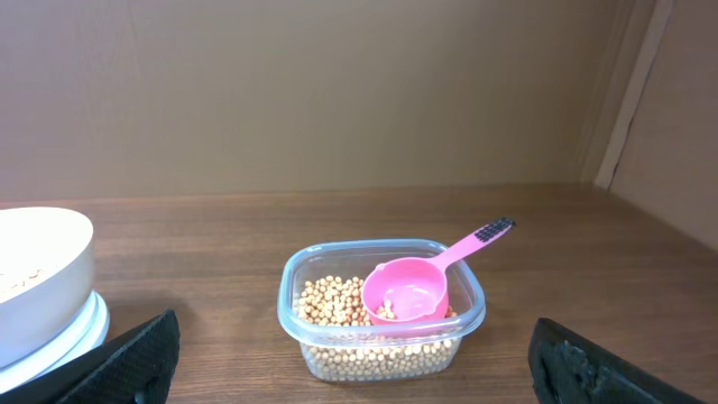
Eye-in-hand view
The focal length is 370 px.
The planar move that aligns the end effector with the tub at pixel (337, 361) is 1.4 centimeters left and 14.6 centimeters down.
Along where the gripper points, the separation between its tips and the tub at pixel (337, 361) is 12.1 centimeters.
